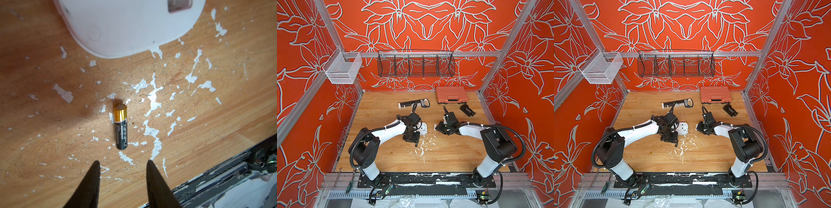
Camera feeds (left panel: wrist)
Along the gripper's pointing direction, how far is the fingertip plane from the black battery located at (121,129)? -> approx. 3.3 centimetres
